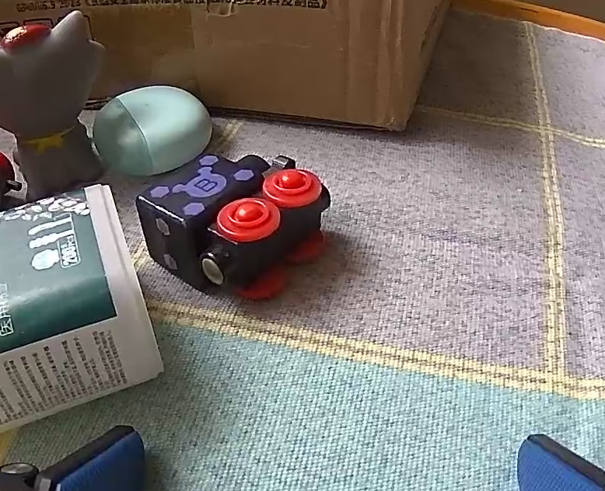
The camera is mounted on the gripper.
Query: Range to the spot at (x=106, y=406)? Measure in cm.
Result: Close to 16.1cm.
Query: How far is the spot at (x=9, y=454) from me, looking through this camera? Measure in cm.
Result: Somewhere near 14.9cm.
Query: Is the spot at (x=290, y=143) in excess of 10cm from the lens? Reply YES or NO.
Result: YES
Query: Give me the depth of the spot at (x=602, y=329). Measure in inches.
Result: Its depth is about 7.1in.
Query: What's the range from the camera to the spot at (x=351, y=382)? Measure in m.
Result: Somewhere near 0.167m.
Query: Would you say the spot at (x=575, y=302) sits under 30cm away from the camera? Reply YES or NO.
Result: YES
